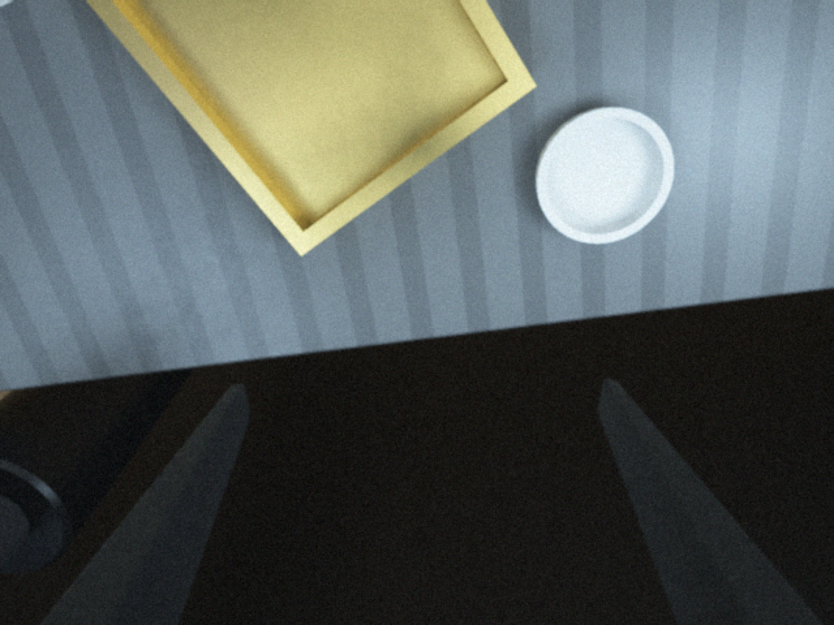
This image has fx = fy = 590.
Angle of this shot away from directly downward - 25°
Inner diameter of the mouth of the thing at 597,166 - 50 mm
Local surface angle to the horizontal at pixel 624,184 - 0°
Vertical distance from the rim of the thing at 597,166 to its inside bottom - 9 mm
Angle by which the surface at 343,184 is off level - 0°
